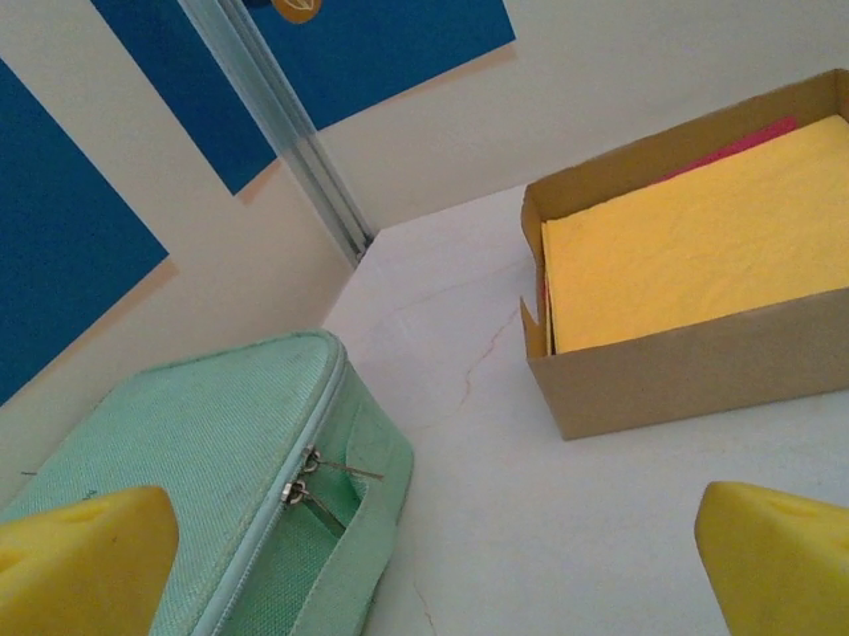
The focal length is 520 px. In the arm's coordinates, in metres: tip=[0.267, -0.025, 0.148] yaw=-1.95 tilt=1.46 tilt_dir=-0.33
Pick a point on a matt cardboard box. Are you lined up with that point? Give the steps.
Matt cardboard box: pixel (776, 351)
Spot straight below the gripper: below the image
Offset right in the image ≈ 0.111 m
Offset up in the image ≈ 0.115 m
Image right, in the arm's axes = (cos(yaw), sin(yaw)) = (cos(-1.95), sin(-1.95)) = (-0.370, -0.929)
Image up, in the arm's axes = (-sin(yaw), cos(yaw)) = (0.929, -0.370)
Move = offset right × image right + offset up × image up = 0.111 × (-0.370, -0.929) + 0.115 × (0.929, -0.370) = (0.066, -0.146) m
Goal = tip + move = (0.267, -0.025) + (0.066, -0.146) = (0.333, -0.171) m
Distance to move = √(0.066² + (-0.146)²) = 0.160 m
Lined up (within 0.02 m)? 0.160 ≥ 0.02, so no
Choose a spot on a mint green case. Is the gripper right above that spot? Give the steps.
Mint green case: pixel (226, 429)
Spot straight below the gripper: below the image
Offset right in the image ≈ -0.135 m
Offset up in the image ≈ 0.126 m
Image right, in the arm's axes = (cos(yaw), sin(yaw)) = (cos(-1.95), sin(-1.95)) = (-0.370, -0.929)
Image up, in the arm's axes = (-sin(yaw), cos(yaw)) = (0.929, -0.370)
Move = offset right × image right + offset up × image up = -0.135 × (-0.370, -0.929) + 0.126 × (0.929, -0.370) = (0.167, 0.079) m
Goal = tip + move = (0.267, -0.025) + (0.167, 0.079) = (0.434, 0.054) m
Distance to move = √(0.167² + 0.079²) = 0.185 m
Lined up (within 0.02 m)? 0.185 ≥ 0.02, so no
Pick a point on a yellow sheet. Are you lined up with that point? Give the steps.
Yellow sheet: pixel (744, 232)
Spot straight below the gripper: below the image
Offset right in the image ≈ 0.149 m
Offset up in the image ≈ 0.220 m
Image right, in the arm's axes = (cos(yaw), sin(yaw)) = (cos(-1.95), sin(-1.95)) = (-0.370, -0.929)
Image up, in the arm's axes = (-sin(yaw), cos(yaw)) = (0.929, -0.370)
Move = offset right × image right + offset up × image up = 0.149 × (-0.370, -0.929) + 0.220 × (0.929, -0.370) = (0.149, -0.220) m
Goal = tip + move = (0.267, -0.025) + (0.149, -0.220) = (0.416, -0.245) m
Distance to move = √(0.149² + (-0.220)²) = 0.266 m
Lined up (within 0.02 m)? 0.266 ≥ 0.02, so no
